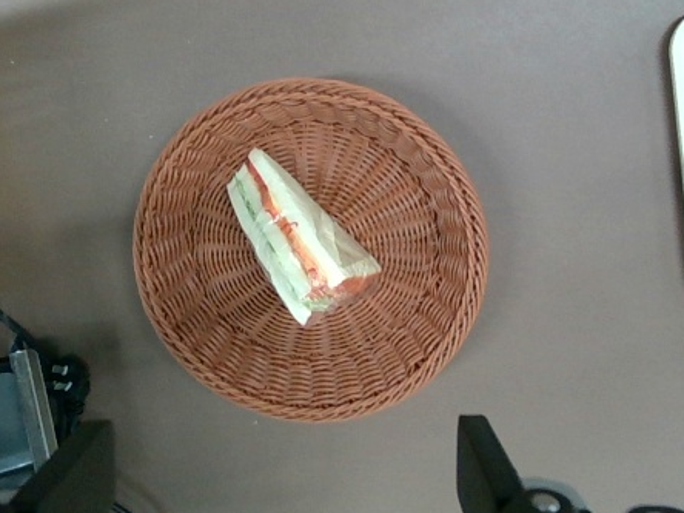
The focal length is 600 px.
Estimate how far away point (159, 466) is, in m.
0.584
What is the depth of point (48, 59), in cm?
52.2
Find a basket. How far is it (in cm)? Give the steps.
Location: (399, 348)
Edges: (213, 106), (406, 394)
Size in the image = sqrt((406 - 213)^2 + (394 - 106)^2) = 347 px
Actual size ≈ 28.8 cm
Depth = focal length * actual size / size in the image = 600 * 28.8 / 347 = 49.8 cm
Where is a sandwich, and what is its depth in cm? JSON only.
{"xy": [295, 239], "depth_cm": 44.2}
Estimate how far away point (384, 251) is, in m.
0.532
